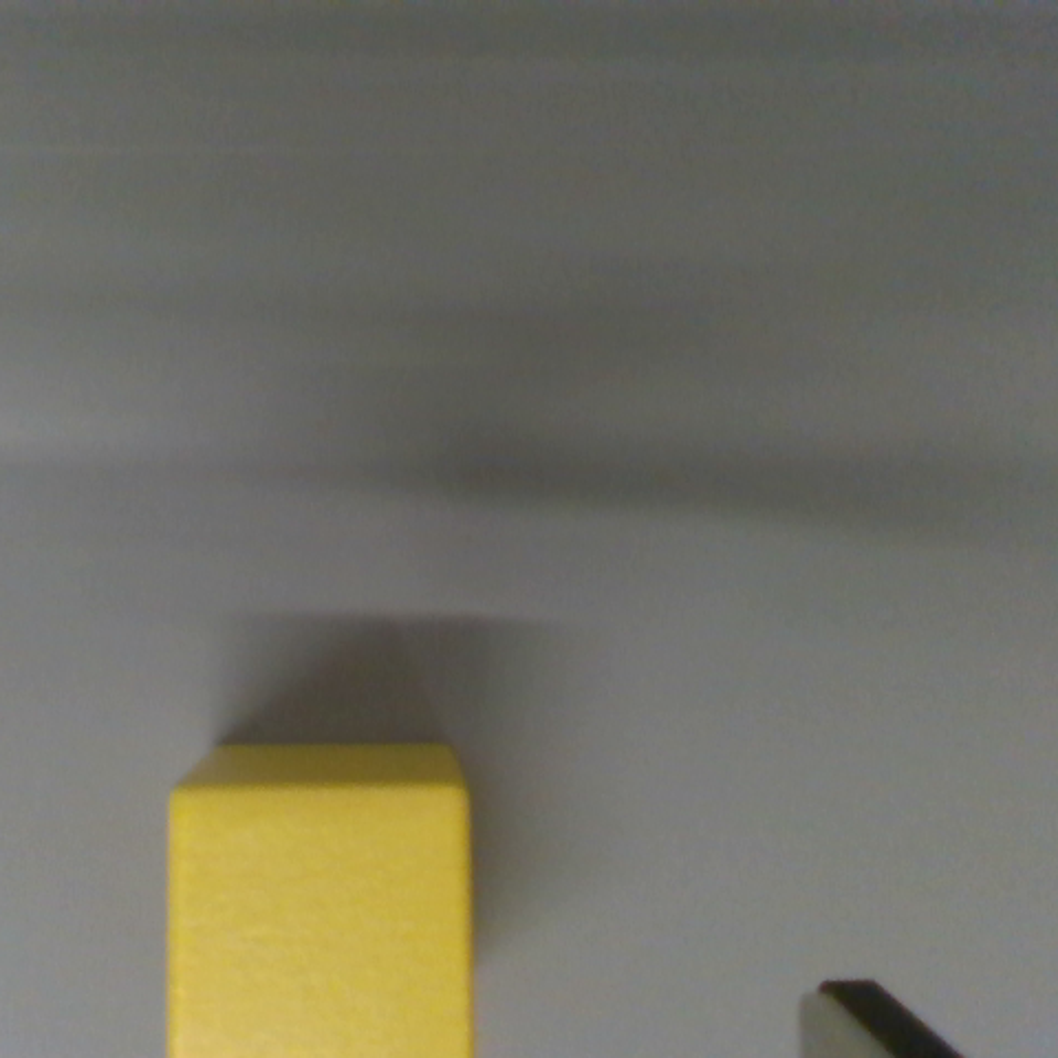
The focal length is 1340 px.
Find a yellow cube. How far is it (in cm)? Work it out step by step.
Location: (318, 858)
Opposite edges: (170, 901), (470, 901)
Size in the image = 470 − 170 = 300 px
True size ≈ 4.3 cm
Depth = focal length × true size ÷ size in the image = 1340 × 4.3 ÷ 300 = 19.2 cm
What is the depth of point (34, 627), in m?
0.238
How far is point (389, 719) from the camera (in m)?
0.237
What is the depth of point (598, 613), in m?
0.236
